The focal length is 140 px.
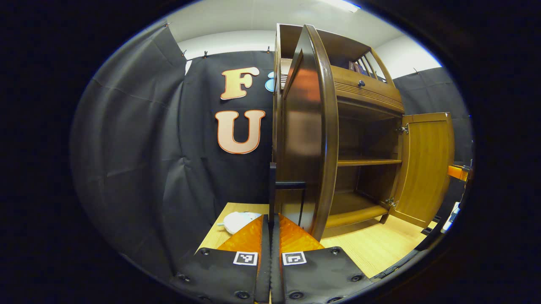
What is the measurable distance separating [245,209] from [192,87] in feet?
3.520

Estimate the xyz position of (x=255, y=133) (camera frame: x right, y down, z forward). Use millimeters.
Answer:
(-91, -153, 868)

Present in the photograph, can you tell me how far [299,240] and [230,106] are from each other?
93.4 cm

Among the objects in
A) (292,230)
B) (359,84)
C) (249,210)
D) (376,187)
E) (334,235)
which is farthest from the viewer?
(249,210)

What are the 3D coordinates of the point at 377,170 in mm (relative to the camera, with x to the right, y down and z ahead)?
(600, 105, 575)

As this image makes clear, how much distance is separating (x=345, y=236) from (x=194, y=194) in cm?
95.9

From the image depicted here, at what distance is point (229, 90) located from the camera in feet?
2.745

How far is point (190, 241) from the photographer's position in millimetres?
656

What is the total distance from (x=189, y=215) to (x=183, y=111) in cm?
83.4

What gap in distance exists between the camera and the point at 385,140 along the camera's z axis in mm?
501

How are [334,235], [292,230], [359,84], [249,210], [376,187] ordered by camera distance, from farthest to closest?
[249,210] > [376,187] > [334,235] > [359,84] > [292,230]

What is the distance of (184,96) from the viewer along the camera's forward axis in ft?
2.512

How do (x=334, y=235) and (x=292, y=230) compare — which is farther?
(x=334, y=235)

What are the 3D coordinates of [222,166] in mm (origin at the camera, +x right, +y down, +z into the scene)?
(-334, 102, 908)

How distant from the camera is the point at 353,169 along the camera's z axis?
0.746 meters

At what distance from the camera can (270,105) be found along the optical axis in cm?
85.3

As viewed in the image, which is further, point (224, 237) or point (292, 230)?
point (224, 237)

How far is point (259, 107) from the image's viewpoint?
852mm

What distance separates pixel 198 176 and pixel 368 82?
1150mm

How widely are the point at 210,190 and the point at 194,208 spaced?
20.6cm

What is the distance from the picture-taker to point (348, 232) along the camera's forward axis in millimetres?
434

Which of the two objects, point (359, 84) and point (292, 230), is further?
point (359, 84)

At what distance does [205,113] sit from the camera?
857 mm
